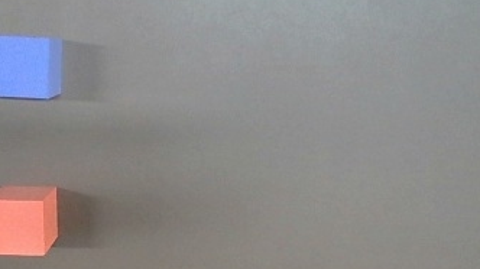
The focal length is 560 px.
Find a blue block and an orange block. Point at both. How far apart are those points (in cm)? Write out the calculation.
Blue block: pixel (23, 64), depth ≈ 55.2 cm
Orange block: pixel (20, 214), depth ≈ 57.9 cm
Gap in the image plane ≈ 15.2 cm
Depth gap = 57.9 − 55.2 = 2.7 cm
Total distance = √(gap in the image plane² + depth gap²) = √(15.2² + 2.7²) = 15.4 cm
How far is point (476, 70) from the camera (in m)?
0.623
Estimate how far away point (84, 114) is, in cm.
62.2
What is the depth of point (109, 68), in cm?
61.3
